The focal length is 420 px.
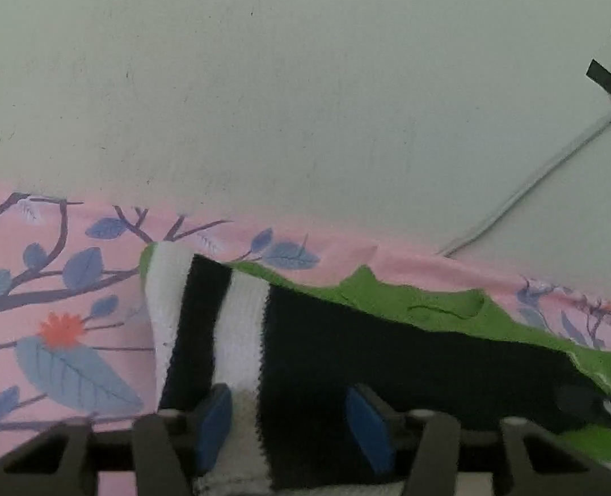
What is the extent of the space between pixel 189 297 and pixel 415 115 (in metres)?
0.207

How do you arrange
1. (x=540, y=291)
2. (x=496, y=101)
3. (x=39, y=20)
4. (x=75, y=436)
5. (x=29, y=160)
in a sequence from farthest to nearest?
(x=540, y=291), (x=496, y=101), (x=29, y=160), (x=39, y=20), (x=75, y=436)

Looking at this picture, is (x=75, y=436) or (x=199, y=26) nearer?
(x=75, y=436)

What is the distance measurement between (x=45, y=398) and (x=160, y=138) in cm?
18.0

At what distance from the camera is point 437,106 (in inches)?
11.36

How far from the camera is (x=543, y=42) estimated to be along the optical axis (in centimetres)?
27.1

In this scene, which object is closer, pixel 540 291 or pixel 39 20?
pixel 39 20

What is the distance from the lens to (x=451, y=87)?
0.282 meters

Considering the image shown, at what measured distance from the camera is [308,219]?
1.045 feet

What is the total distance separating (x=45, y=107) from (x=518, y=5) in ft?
1.118

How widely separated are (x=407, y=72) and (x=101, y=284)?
0.239m

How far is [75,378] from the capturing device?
0.156 m

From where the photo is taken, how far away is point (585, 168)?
34.4 cm

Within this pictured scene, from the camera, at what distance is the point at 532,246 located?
0.380m

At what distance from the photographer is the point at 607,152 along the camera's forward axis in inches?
13.36

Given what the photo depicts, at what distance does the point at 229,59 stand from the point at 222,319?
0.540ft

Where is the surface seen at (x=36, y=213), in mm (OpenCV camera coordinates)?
(-186, -29, 250)

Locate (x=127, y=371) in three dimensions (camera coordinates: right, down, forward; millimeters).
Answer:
(-80, 54, 172)

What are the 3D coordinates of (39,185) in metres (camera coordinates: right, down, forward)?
(-0.186, -0.049, 0.254)

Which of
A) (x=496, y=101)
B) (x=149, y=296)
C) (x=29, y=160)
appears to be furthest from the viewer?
(x=496, y=101)

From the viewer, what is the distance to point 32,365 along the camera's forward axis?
15.2 cm

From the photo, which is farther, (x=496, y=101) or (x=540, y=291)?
(x=540, y=291)

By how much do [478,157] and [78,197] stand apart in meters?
0.305
